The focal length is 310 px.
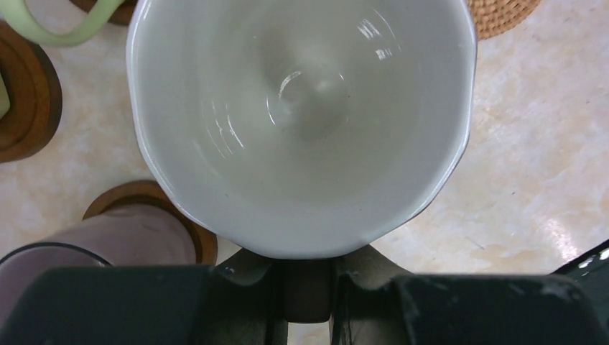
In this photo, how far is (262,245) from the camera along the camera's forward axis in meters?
0.079

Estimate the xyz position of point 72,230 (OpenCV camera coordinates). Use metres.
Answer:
(-0.135, 0.033, 0.174)

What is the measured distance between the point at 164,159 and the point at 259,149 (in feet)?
0.111

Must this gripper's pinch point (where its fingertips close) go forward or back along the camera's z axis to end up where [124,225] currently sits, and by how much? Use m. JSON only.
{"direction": "forward", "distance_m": 0.045}

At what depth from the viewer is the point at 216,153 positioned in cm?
9.2

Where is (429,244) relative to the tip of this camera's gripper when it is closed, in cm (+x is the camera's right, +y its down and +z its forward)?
(9.7, 3.9, 10.1)

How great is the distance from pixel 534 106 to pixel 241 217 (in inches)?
9.55

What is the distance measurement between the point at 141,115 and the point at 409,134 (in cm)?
6.8

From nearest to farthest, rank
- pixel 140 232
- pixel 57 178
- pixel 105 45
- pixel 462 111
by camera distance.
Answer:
pixel 462 111 < pixel 140 232 < pixel 105 45 < pixel 57 178

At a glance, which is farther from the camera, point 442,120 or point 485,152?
point 485,152

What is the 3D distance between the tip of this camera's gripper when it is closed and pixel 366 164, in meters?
0.064

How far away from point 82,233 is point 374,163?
0.169 metres

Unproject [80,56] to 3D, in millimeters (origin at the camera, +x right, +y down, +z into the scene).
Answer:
(-171, -86, 229)

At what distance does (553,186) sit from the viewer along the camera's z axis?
9.38 inches

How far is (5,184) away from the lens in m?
0.249

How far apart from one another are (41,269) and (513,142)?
0.315 m

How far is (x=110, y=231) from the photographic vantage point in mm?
181

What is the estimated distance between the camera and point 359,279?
66 millimetres

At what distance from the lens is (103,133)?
0.239 m

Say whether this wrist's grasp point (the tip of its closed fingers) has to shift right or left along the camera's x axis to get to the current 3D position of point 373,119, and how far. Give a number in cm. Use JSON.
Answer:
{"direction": "right", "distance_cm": 2.1}

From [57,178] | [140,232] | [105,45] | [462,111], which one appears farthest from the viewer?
[57,178]

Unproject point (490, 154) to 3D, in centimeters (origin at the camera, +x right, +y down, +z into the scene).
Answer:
(13.8, -1.4, 23.5)

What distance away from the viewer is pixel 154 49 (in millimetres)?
75

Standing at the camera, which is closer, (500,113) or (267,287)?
(267,287)

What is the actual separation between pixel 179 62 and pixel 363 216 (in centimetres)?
6.4

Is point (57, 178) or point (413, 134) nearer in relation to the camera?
point (413, 134)

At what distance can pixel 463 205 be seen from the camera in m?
0.243
